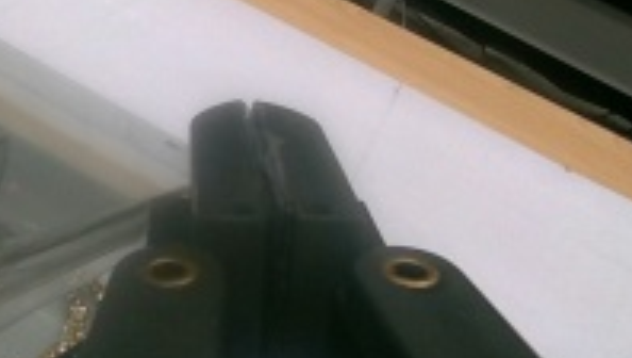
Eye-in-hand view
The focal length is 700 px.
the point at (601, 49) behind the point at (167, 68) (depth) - 1329 mm
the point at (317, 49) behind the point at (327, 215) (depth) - 240 mm
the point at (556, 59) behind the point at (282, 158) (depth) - 1547 mm
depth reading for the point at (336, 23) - 391 mm
